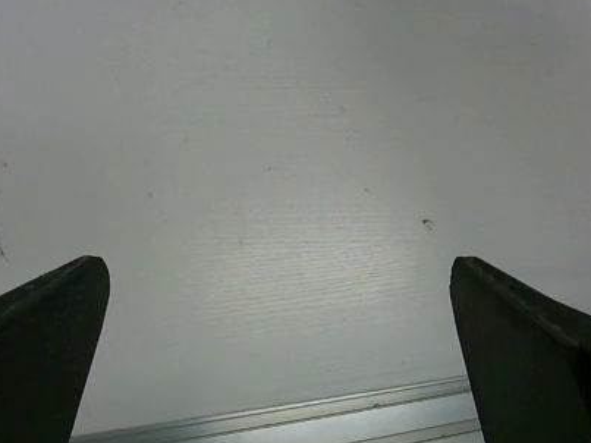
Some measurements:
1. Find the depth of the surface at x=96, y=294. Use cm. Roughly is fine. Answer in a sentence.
From the lens, the surface at x=96, y=294 is about 15 cm away.
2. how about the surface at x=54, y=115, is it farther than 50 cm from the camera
no
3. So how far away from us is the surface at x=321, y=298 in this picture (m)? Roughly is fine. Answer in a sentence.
The range from the camera to the surface at x=321, y=298 is 0.40 m.
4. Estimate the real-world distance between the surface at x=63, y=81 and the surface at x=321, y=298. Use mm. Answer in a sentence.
The segment joining the surface at x=63, y=81 and the surface at x=321, y=298 has a length of 227 mm.
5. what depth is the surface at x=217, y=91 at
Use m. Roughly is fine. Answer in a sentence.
The surface at x=217, y=91 has a depth from the camera of 0.41 m.
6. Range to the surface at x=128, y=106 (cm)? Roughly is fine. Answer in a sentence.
The camera sees the surface at x=128, y=106 at a depth of 39 cm.
